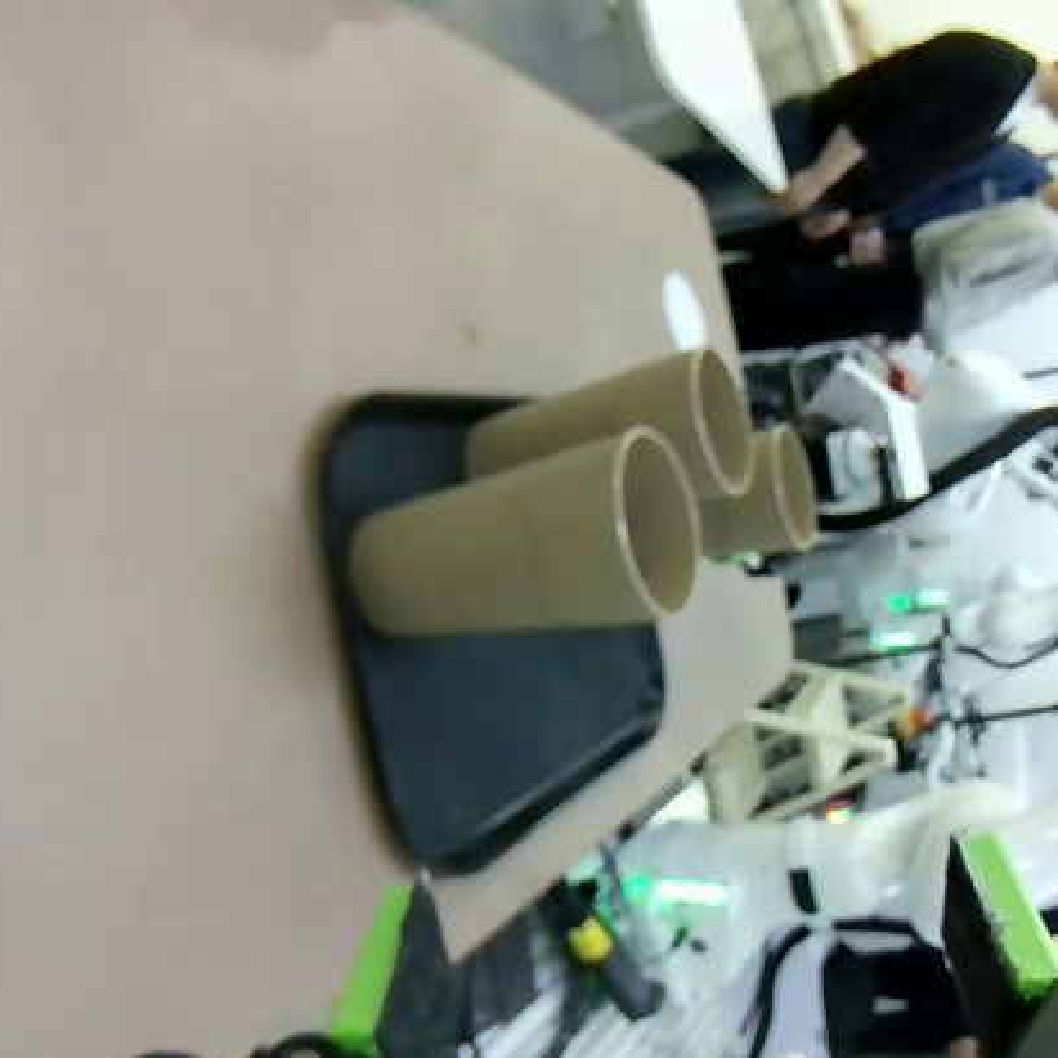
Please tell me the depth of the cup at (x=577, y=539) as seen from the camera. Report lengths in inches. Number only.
15.3
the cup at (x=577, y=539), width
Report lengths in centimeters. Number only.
7.3
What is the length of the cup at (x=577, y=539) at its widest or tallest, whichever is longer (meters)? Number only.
0.173
